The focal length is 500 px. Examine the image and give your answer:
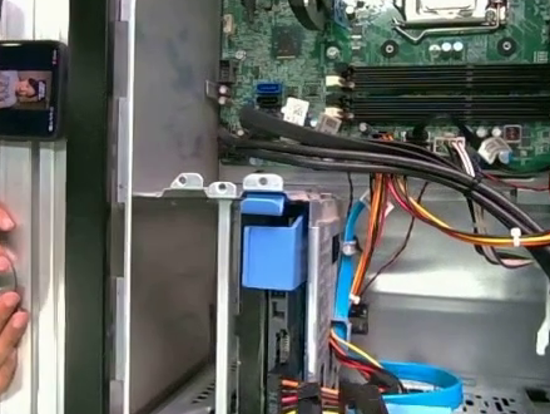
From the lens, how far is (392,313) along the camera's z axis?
350 mm

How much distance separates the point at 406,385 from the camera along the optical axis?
0.772 feet

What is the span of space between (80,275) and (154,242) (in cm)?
7.3

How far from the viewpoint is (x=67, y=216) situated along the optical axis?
0.708 feet

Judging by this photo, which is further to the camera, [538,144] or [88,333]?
[538,144]

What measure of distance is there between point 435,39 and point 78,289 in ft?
0.868

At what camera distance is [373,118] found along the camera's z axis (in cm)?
33.2

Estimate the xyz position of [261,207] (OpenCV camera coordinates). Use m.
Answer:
(-0.005, 0.000, 0.206)

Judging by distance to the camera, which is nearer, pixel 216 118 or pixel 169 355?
pixel 169 355

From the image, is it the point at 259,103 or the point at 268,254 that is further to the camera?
the point at 259,103

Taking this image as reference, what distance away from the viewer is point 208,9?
1.141 feet

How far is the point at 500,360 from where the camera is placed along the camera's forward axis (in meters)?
0.332

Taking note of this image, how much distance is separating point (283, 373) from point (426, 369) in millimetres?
75

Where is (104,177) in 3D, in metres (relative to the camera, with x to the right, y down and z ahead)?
(-0.071, -0.012, 0.212)

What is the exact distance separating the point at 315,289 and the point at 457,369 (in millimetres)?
184

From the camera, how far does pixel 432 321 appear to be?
0.343m

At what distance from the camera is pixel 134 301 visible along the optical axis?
0.263m

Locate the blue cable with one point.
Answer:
(414,376)
